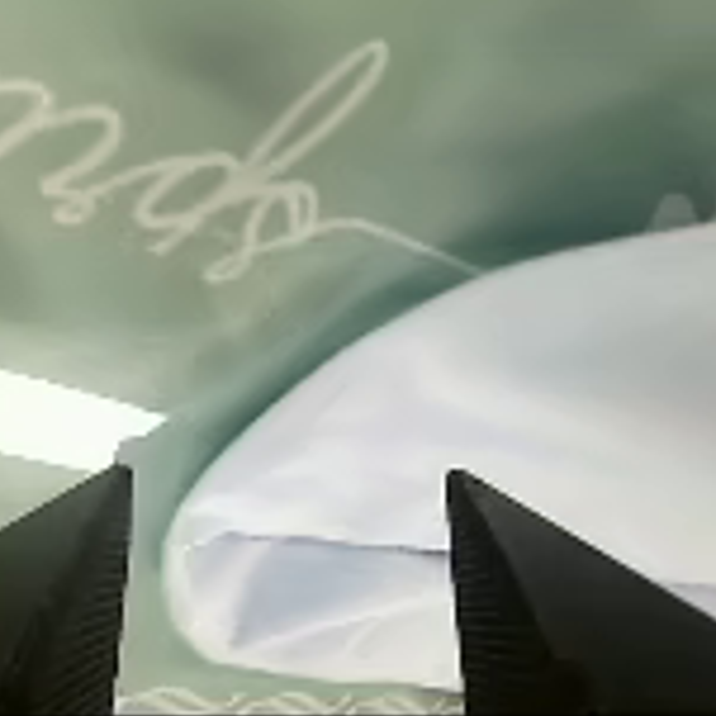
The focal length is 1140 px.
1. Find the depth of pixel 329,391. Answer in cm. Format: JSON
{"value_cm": 20.9}
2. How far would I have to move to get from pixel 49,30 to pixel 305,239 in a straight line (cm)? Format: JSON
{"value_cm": 5.8}
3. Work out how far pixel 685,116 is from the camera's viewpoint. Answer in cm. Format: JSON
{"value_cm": 21.9}
